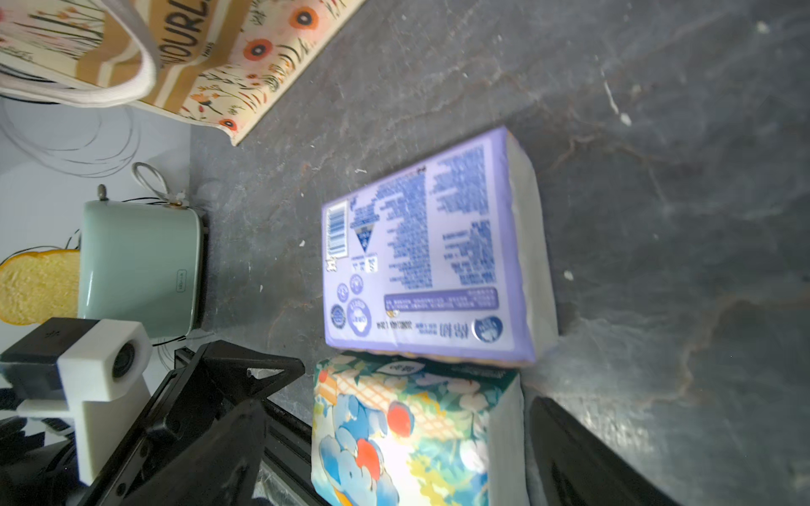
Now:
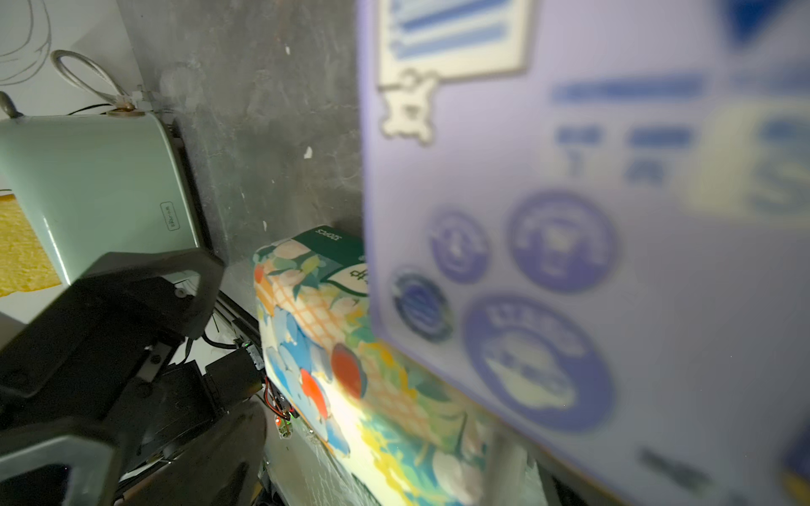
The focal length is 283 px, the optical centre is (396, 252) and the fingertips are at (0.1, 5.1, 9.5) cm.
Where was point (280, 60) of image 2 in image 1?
[297, 198]
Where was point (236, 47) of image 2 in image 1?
[272, 186]
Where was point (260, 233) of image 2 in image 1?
[255, 294]
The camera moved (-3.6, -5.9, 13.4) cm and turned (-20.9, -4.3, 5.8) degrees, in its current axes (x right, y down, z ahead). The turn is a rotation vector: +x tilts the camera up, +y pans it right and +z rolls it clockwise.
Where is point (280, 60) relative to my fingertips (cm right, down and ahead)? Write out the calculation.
Match in image 1: (297, 198)
Lens distortion: small, but non-square pixels can throw off triangulation
Depth ≈ 17.4 cm
Right of the camera ≈ -7.1 cm
Down from the camera ≈ -11.0 cm
Offset = (right, down, depth) - fingertips = (-7.1, -11.0, 17.4) - (0.1, 5.1, 9.5) = (-7.2, -16.1, 7.9) cm
Is that point where the fingertips would close? no
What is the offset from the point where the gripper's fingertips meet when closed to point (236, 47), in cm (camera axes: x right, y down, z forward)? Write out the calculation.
Match in image 1: (272, 186)
Lens distortion: small, but non-square pixels can throw off triangulation
Depth ≈ 20.8 cm
Right of the camera ≈ -11.8 cm
Down from the camera ≈ -14.1 cm
Offset = (right, down, depth) - fingertips = (-11.8, -14.1, 20.8) - (0.1, 5.1, 9.5) = (-11.9, -19.2, 11.3) cm
Is that point where the fingertips would close? no
